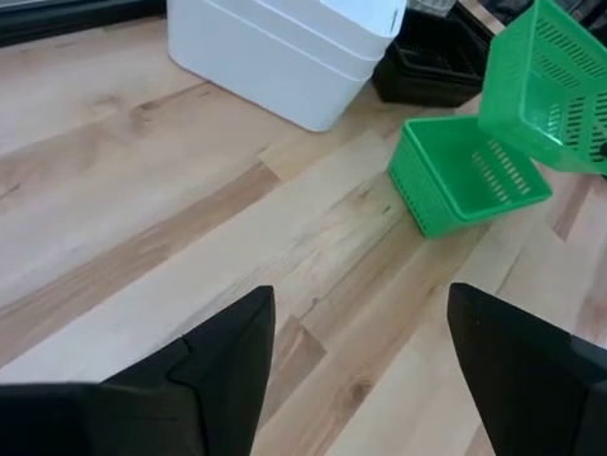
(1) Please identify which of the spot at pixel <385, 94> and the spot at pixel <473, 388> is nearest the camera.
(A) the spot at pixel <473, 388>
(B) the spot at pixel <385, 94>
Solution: (A)
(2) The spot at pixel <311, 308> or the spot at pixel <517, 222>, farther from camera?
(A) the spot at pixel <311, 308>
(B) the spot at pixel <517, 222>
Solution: (B)
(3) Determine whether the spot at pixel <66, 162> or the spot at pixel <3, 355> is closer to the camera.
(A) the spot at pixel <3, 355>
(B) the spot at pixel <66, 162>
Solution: (A)
